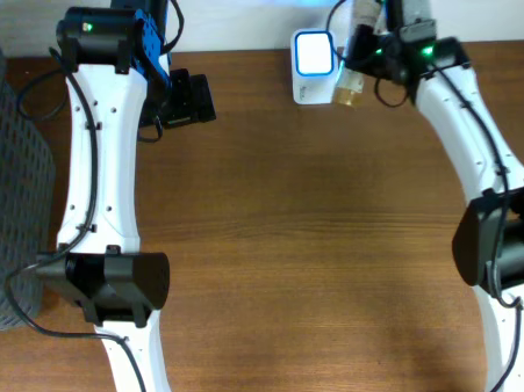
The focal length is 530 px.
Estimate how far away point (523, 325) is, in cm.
62.1
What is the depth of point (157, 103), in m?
0.63
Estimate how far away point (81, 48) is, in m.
0.50
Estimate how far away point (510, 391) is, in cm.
65.3
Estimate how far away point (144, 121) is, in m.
0.67
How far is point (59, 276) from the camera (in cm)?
48.9
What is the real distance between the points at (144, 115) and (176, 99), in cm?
4.6
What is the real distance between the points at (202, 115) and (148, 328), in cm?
28.3
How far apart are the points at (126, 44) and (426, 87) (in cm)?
33.8
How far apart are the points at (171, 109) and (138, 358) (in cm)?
30.5
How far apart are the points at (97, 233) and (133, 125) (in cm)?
11.3
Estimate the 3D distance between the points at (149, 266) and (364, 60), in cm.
46.8
